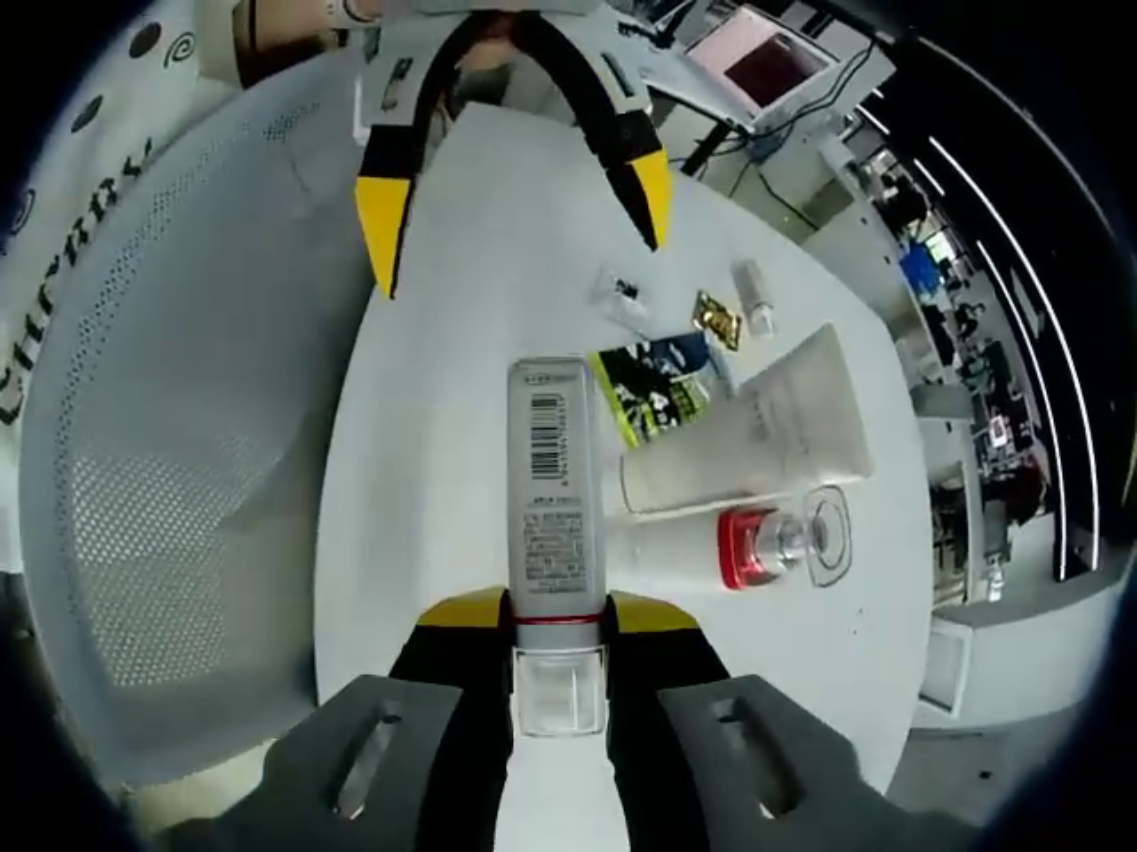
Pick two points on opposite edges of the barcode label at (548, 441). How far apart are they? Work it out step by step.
Real span: about 2.7 cm
Opposite edges: (548, 394), (548, 480)
Span in the image = 480 - 394 = 86 px
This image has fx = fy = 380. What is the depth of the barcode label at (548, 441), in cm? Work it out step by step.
Distance from the camera = focal length * real span / span in the image = 380 * 2.7 / 86 = 11.9 cm
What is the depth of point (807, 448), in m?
0.125
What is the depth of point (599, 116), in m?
0.120
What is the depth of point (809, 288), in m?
0.548
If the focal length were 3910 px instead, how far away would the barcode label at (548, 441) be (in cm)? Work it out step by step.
Distance from the camera = focal length * real span / span in the image = 3910 * 2.7 / 86 = 122.8 cm
